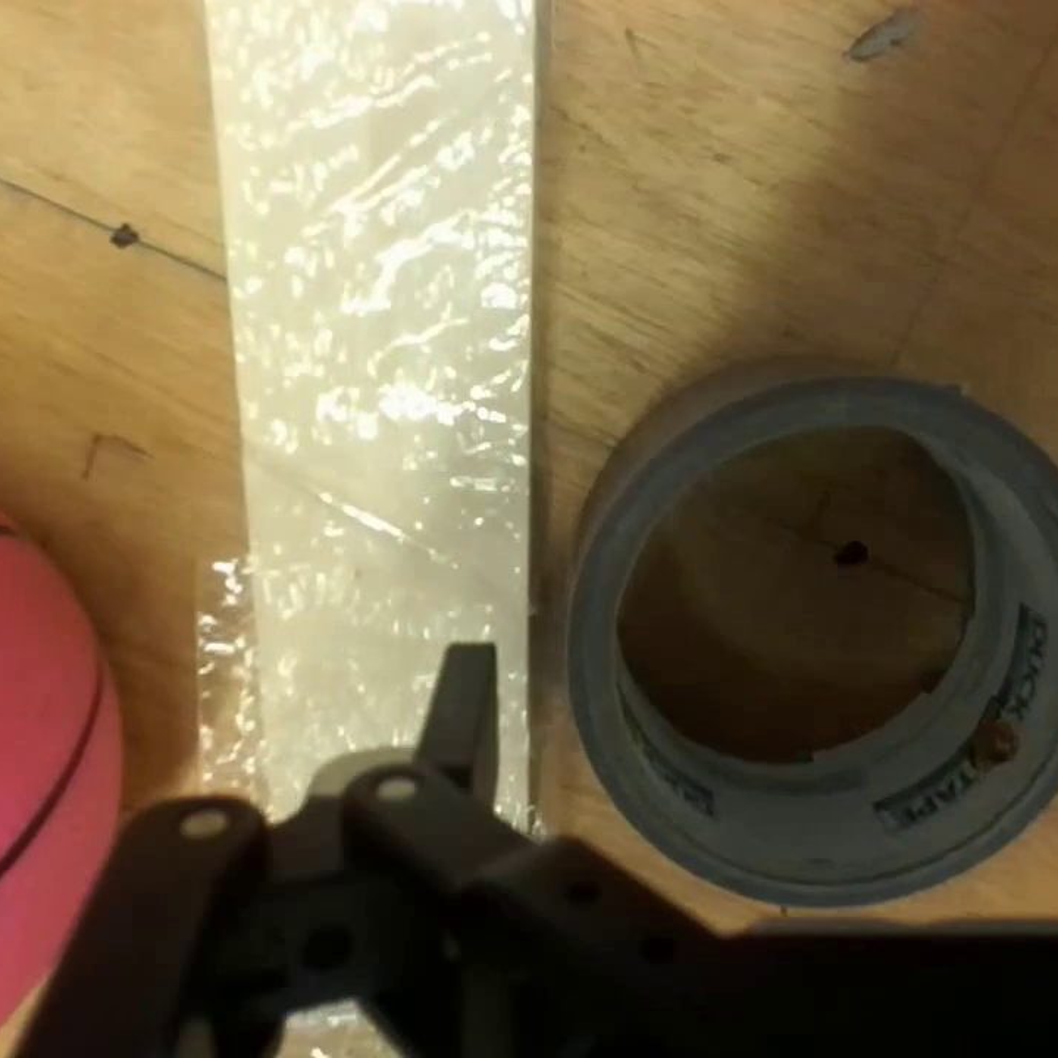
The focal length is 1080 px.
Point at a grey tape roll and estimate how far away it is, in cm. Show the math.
Pixel: (850, 828)
Endpoints: (769, 901), (892, 378)
Apparent size = √((892 − 769)² + (901 − 378)²) = 537 px
Real size ≈ 9.2 cm
Depth = focal length × real size / apparent size = 1080 × 9.2 / 537 = 18.5 cm
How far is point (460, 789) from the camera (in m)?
0.117
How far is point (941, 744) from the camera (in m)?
0.209
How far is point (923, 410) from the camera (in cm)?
16.4
